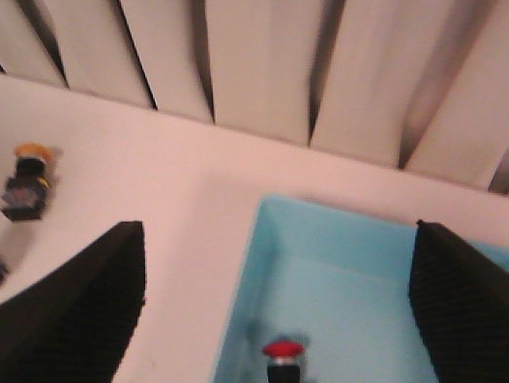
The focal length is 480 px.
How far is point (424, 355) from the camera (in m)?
0.459
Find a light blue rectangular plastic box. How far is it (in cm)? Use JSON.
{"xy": [323, 283], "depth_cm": 49.3}
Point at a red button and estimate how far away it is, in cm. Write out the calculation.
Pixel: (278, 348)
Edge pixels: (262, 350), (303, 347)
Apparent size = sqrt((303 - 262)**2 + (350 - 347)**2) = 41 px
True size ~ 3.6 cm
Distance from the camera = focal length * true size / apparent size = 480 * 3.6 / 41 = 42.1 cm
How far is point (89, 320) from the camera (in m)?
0.085
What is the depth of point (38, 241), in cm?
51.3
